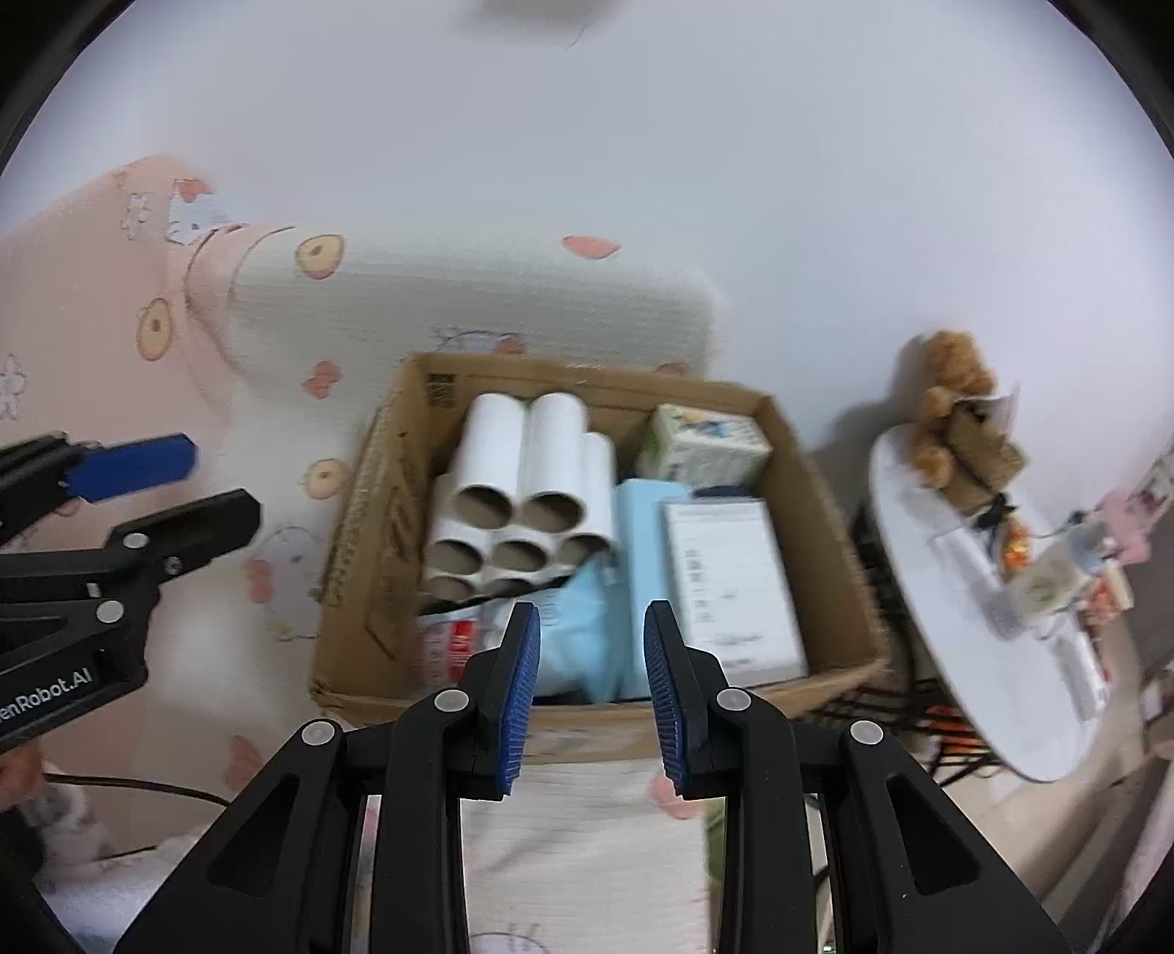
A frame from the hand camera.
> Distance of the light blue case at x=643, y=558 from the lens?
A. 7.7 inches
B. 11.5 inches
B
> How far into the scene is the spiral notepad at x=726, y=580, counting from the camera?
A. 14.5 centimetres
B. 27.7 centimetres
B
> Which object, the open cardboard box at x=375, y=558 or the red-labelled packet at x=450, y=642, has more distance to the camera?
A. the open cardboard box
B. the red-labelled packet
B
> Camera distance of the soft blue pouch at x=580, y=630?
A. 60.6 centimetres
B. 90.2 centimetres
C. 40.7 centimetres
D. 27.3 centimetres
D
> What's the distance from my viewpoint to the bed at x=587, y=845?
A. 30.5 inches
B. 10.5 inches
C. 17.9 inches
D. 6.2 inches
B
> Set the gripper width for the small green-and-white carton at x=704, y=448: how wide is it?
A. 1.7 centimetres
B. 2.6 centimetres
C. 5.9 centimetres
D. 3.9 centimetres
C
